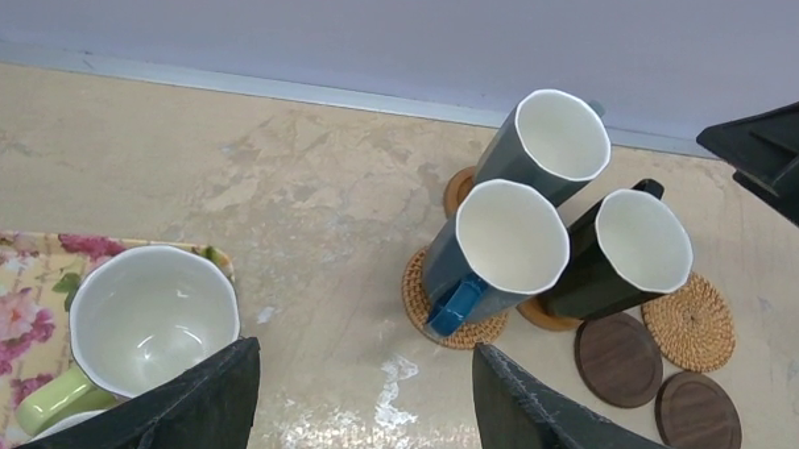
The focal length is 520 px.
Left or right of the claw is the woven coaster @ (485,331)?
Right.
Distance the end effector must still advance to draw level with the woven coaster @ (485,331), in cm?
17.2 cm.
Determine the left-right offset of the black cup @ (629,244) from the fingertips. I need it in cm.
18.7 cm to the right.
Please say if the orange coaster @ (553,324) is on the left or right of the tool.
Right.
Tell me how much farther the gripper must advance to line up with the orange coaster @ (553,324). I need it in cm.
18.7 cm.
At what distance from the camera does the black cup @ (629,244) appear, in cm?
38.4 cm.
